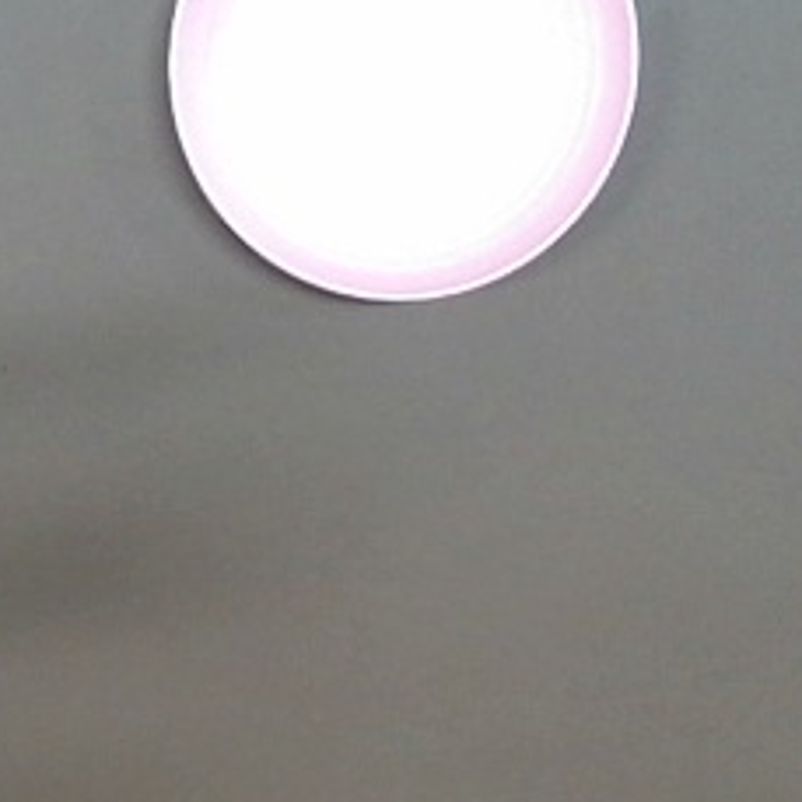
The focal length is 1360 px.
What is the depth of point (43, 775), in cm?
66.1
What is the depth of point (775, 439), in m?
0.623
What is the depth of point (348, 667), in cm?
64.8
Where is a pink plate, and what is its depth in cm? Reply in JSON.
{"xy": [408, 64], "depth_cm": 58.4}
